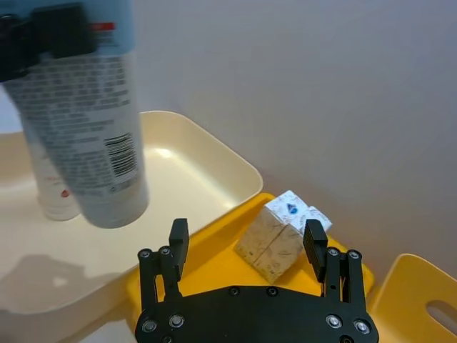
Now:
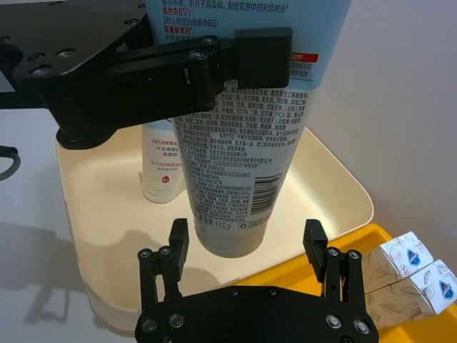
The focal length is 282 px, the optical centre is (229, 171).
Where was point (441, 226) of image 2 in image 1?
[311, 181]
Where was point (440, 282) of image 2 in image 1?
hidden
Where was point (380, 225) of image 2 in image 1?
[270, 193]
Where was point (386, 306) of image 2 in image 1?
[281, 253]
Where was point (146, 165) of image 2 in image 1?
[41, 184]
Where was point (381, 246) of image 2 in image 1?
[266, 205]
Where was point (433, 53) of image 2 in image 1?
[273, 48]
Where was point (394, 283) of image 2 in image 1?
[281, 232]
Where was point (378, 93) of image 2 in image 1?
[244, 85]
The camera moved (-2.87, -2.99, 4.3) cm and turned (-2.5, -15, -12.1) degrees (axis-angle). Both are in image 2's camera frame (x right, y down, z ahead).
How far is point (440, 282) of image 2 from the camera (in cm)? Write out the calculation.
In image 1: hidden, so can't triangulate
Depth by eye ≈ 26.5 cm
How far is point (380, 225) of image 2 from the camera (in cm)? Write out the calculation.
In image 1: (270, 193)
Lens distortion: small
Without the rotation = (270, 193) rotated by (2.5, 15, 12.1) degrees = (345, 199)
Disparity in x = 345 - 380 = -35 px
Pixels from centre = 345 - 229 = 116 px
Depth = (focal length · move right - pixels from centre · move ahead) / disparity = (282 · (-2.87) - 116 · 4.3) / (-35) = (-809.34 - 498.8) / (-35) = -1308.14 / (-35) = 37.4 cm
